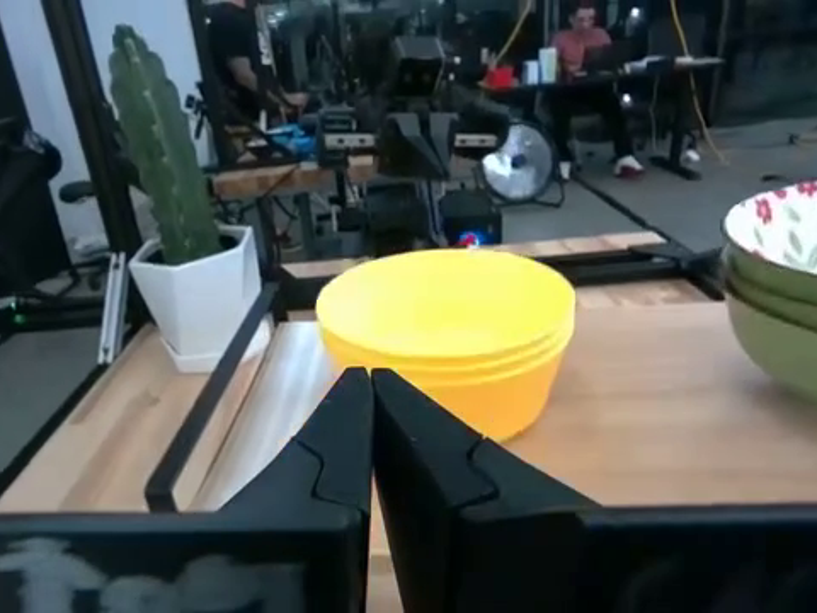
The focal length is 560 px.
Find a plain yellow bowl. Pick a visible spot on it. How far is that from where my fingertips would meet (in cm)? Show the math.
Where the fingertips would meet: at (381, 398), depth ≈ 10.9 cm
Plain yellow bowl: at (441, 307), depth ≈ 30.9 cm
Ahead = object depth − fingertip depth = 30.9 − 10.9 = 20.0 cm
Right of the fingertips ≈ 5.3 cm
Down from the fingertips ≈ -1.7 cm
Total distance = √(ahead² + right² + down²) = √(20.0² + 5.3² + (-1.7)²) = 20.8 cm
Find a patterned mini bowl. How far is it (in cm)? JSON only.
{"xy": [800, 229], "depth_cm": 26.4}
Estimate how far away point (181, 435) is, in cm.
23.2
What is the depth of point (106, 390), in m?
0.632
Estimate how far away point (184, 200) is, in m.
0.589
